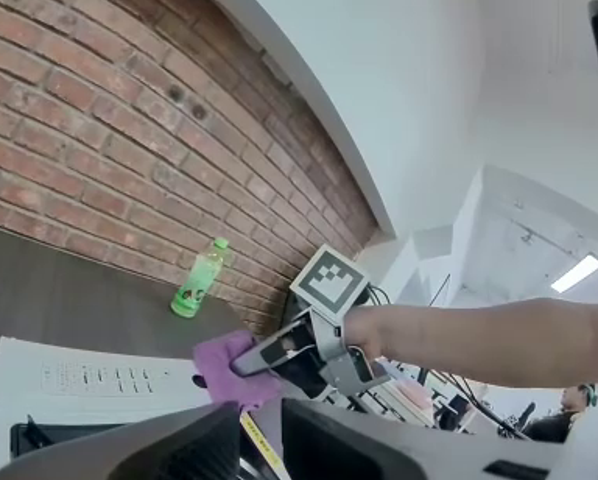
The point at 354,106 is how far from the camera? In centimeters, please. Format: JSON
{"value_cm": 68.2}
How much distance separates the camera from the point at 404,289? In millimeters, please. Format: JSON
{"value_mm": 1626}
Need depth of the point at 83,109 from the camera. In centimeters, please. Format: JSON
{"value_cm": 34.6}
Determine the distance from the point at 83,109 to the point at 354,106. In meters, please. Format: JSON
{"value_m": 0.684}
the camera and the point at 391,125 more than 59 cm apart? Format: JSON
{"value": true}
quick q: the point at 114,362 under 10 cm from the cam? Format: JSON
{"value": false}
